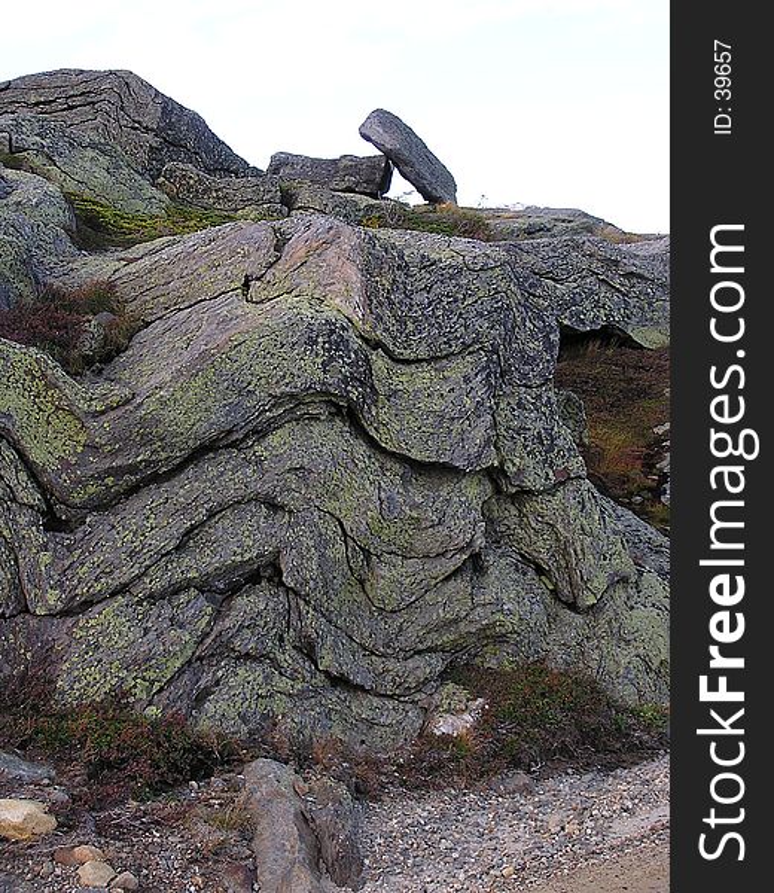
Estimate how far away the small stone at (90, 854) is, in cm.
1072.7
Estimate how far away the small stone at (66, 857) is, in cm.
1069.5
